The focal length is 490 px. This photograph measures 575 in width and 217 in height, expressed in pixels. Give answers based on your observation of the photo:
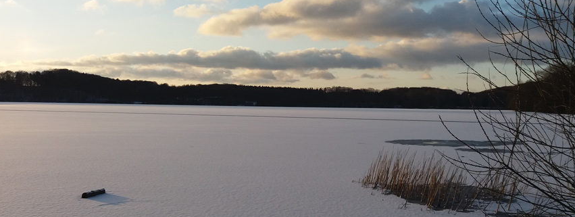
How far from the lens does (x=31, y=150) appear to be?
11024mm

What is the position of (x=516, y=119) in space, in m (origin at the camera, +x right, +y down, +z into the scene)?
(1.23, 0.06, 2.62)

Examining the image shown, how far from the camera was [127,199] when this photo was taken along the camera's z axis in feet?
19.7

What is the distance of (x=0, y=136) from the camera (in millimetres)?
14647

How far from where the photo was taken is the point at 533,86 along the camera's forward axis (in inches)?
112

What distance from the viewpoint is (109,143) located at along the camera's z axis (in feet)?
42.4

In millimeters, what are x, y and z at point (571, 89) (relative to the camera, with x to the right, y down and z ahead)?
(1514, -101, 2594)

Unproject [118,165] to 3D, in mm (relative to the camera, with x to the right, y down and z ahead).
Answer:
(-3075, 1033, 8878)

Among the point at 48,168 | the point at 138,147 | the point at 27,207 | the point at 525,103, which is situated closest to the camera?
the point at 525,103

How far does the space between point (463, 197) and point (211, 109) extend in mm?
52968

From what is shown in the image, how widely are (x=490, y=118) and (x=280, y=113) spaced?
1682 inches

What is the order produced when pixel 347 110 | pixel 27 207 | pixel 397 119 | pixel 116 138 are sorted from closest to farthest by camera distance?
pixel 27 207
pixel 116 138
pixel 397 119
pixel 347 110

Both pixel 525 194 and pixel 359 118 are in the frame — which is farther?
pixel 359 118

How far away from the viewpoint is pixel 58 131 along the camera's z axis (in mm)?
17233

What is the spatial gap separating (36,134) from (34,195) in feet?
35.8

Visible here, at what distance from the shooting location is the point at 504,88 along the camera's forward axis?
2731mm

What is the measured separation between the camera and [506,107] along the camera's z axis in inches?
106

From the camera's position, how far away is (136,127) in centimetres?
2017

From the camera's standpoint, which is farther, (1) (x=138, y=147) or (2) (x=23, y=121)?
(2) (x=23, y=121)

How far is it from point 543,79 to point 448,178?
18.6ft

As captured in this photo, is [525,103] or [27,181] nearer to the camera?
[525,103]

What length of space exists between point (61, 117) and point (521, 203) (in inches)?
1082

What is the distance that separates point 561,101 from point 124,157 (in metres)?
8.96
